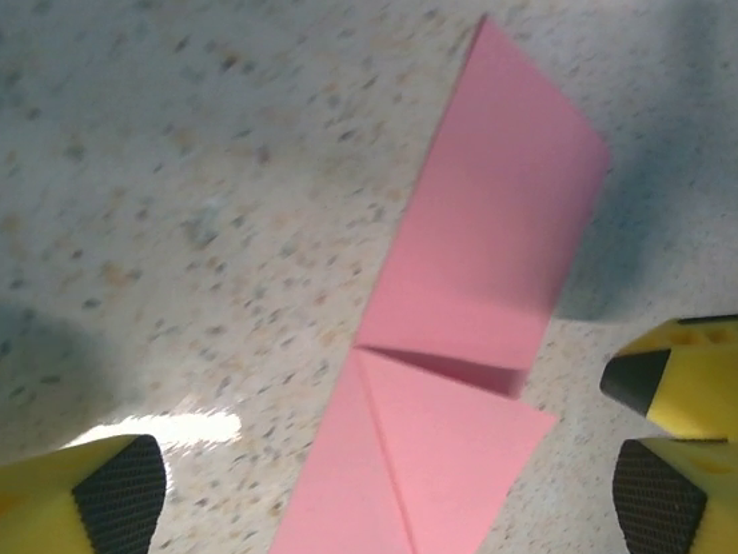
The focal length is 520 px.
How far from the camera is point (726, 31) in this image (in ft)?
0.82

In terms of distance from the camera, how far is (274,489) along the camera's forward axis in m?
0.14

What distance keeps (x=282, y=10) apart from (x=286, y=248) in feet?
0.16

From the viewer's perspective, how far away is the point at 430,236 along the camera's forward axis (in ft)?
0.49

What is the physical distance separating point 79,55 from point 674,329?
0.667ft

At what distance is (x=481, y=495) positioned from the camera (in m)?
0.21

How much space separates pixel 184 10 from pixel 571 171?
14.6 cm

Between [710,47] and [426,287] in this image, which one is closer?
[426,287]

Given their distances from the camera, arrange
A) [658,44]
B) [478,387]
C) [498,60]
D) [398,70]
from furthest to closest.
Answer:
[658,44], [478,387], [498,60], [398,70]

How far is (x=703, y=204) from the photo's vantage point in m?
0.29

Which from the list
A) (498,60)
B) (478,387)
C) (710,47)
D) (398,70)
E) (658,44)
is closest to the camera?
(398,70)

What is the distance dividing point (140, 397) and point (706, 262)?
0.34 m

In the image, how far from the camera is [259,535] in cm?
13.7

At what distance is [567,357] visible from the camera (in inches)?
9.00

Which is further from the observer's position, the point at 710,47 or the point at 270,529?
the point at 710,47

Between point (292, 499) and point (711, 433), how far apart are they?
153 mm

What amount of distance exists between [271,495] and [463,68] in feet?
0.41

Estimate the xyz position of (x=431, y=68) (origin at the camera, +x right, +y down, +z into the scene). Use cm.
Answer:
(1.6, -5.3, 13.2)

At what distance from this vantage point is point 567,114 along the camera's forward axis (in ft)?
0.58

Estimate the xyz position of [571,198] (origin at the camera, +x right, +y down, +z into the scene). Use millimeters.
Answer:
(77, -30, 194)

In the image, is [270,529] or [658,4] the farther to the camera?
[658,4]

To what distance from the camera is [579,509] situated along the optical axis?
291 millimetres

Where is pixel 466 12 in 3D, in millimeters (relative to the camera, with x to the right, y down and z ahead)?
(26, -70, 135)
